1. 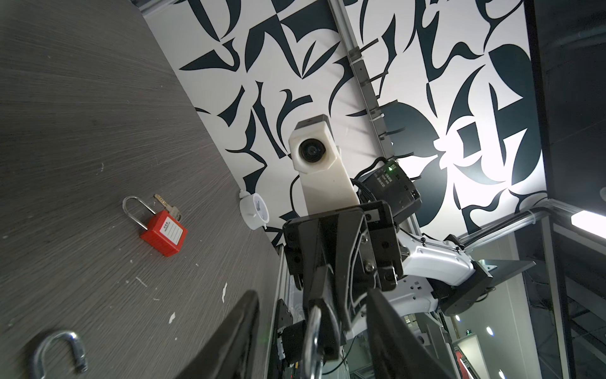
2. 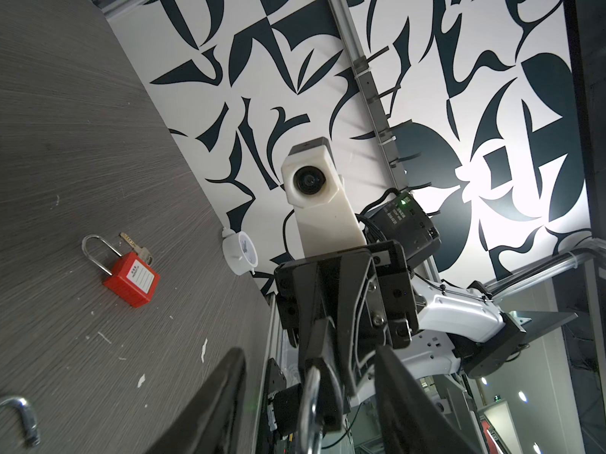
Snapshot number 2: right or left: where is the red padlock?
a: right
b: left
b
